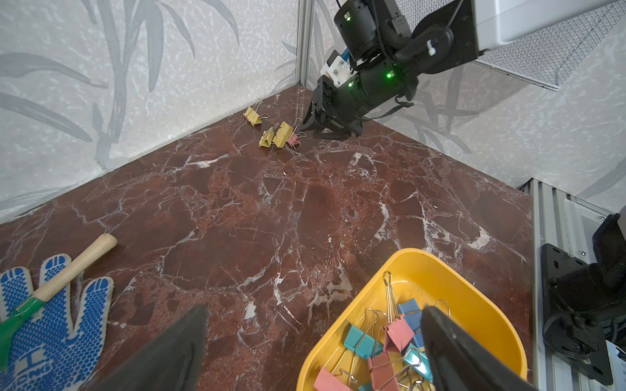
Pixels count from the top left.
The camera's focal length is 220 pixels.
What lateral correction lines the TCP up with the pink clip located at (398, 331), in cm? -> Right by 10.5 cm.
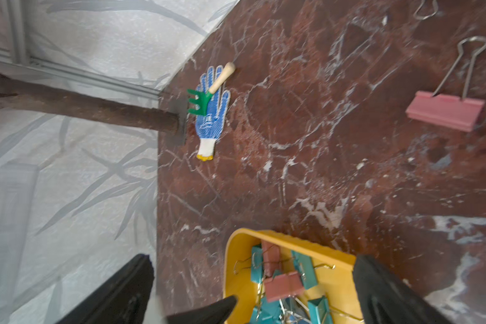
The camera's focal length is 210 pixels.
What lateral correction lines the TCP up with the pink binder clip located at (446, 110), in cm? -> Right by 18.7 cm.
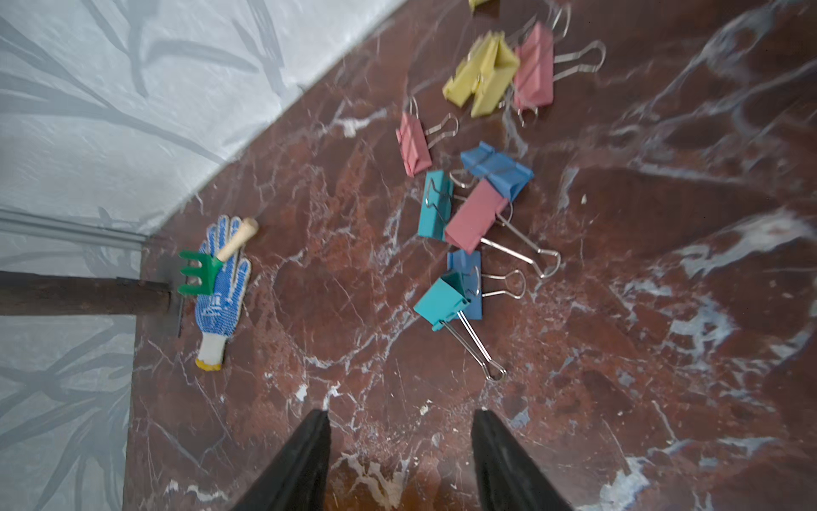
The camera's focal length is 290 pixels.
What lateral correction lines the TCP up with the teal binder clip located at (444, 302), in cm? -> Right by 3.2 cm.
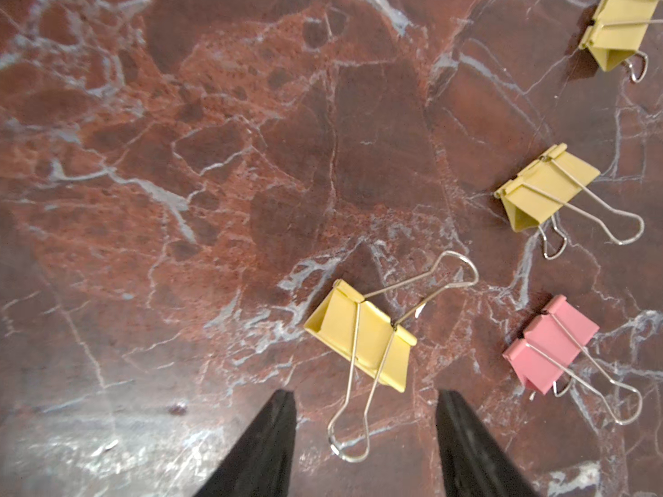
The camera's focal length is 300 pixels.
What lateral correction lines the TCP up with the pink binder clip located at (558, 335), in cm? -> Right by 11.3 cm.
